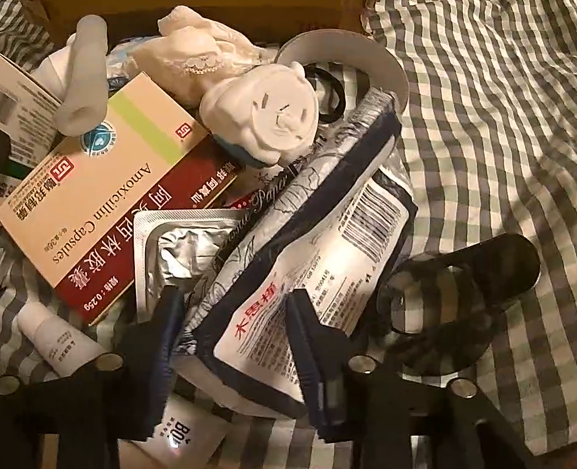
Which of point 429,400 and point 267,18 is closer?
point 429,400

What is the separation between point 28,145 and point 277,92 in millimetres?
127

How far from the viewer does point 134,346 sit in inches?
3.28

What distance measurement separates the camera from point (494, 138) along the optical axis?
0.659 feet

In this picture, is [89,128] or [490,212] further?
[490,212]

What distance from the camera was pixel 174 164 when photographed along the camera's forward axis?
0.150 m

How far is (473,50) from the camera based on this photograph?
0.814ft

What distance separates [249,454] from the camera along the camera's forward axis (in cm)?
13.0

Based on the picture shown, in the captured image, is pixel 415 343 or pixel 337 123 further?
pixel 337 123

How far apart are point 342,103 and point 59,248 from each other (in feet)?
0.583

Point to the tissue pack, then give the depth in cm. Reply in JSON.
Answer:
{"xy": [293, 256], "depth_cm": 12.0}

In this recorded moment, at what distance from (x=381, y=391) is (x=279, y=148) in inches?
4.22

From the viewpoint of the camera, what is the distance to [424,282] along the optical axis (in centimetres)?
16.7

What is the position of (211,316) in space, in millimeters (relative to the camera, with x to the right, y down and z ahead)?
(-23, 25, 102)

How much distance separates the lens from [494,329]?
0.502 ft

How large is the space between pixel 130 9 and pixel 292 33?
0.386ft

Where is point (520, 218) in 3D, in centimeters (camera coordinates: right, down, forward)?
(14.3, -0.6, 18.0)

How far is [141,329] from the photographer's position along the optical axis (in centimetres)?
9.1
